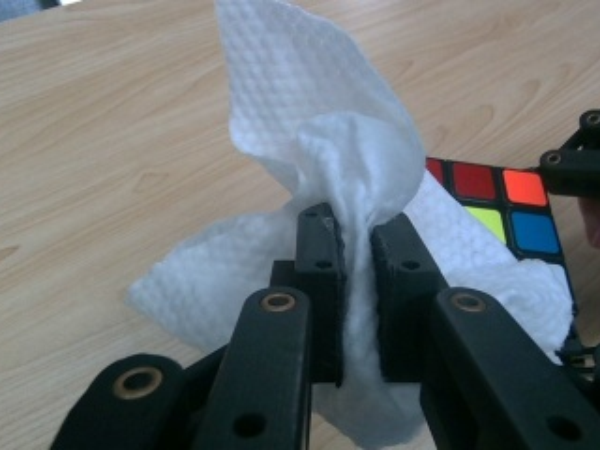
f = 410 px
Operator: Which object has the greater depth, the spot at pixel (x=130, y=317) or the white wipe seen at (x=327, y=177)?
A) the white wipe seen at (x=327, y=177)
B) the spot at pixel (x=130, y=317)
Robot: B) the spot at pixel (x=130, y=317)
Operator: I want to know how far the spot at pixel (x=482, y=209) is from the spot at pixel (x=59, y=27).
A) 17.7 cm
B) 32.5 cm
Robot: B) 32.5 cm
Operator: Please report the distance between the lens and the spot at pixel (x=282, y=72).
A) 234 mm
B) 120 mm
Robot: B) 120 mm
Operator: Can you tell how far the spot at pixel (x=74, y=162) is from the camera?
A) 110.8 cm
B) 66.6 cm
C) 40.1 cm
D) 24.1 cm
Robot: D) 24.1 cm
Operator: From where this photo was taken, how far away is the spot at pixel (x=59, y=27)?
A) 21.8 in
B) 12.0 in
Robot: B) 12.0 in
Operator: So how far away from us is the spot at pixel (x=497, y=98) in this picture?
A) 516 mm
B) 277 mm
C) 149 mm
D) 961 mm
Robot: B) 277 mm
